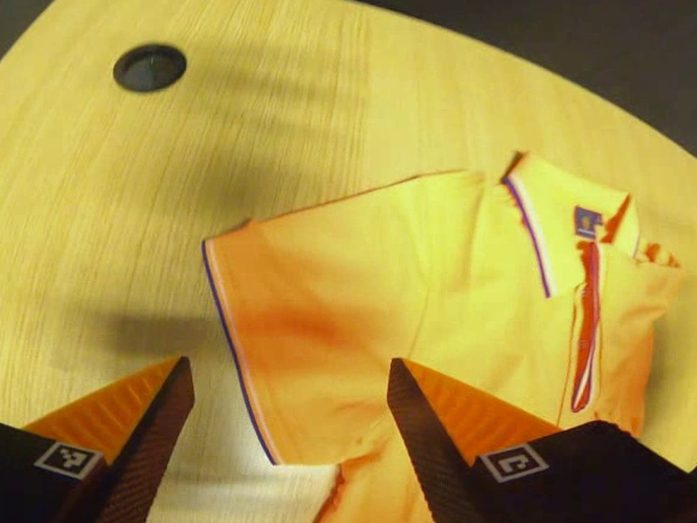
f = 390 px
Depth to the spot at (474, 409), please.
11.6 cm
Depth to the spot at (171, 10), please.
24.0 cm
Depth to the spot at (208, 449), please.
18.5 cm
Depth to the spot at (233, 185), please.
22.3 cm
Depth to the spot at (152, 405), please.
10.9 cm
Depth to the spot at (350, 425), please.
20.9 cm
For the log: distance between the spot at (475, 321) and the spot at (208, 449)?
18.6 cm
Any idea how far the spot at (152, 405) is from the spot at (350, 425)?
13.1 cm
